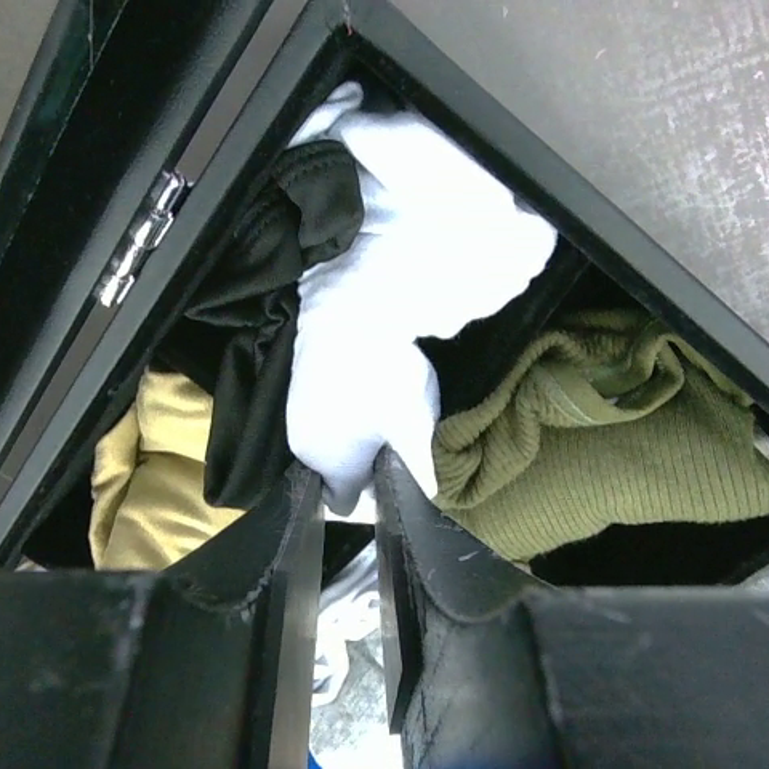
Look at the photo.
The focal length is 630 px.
Whether the black box near (x=223, y=193) is to the gripper's right. Return JSON.

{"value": false}

Would the black cloth near (x=252, y=337) remain out ahead of the end effector after it moves 0.04 metres forward? Return JSON.

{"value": false}

How far ahead, along the approach direction, is the yellow cloth near (x=151, y=473) from the gripper fingers in m? Return JSON.

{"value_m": 0.016}

I need to line up with the black cloth near (x=252, y=337). How far sideways in m? Return JSON. Positive means right.

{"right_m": -0.022}

Give me the side offset to the yellow cloth near (x=151, y=473), measured from the fingertips. Answer in m. Return JSON. Use signs: + is right.

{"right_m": -0.057}

What's the straight-line gap from fingertip to the underwear near (x=386, y=289) in m? Return JSON.

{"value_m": 0.045}

In the approach direction, what's the distance between the fingertips and the black box near (x=223, y=193) in m? Return JSON.

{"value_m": 0.018}

